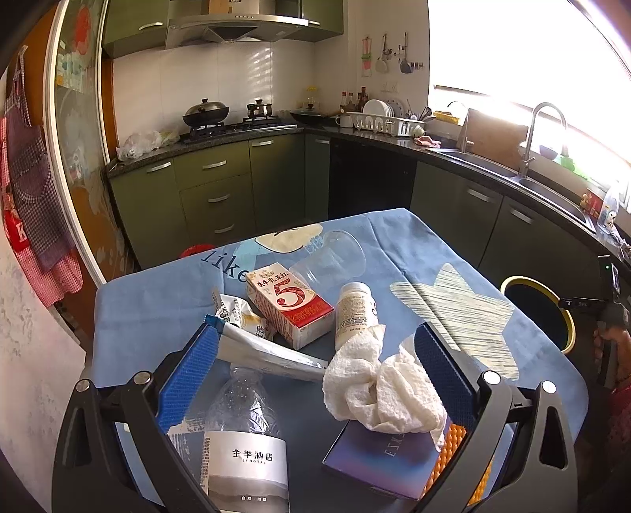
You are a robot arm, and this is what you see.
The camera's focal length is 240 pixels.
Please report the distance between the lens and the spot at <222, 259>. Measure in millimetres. 356
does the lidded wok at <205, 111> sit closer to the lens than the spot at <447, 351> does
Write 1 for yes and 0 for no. 0
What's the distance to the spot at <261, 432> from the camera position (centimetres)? 14.3
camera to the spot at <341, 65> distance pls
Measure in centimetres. 148.5
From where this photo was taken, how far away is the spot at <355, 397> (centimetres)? 15.6
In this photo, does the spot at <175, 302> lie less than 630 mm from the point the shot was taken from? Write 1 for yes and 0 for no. 1
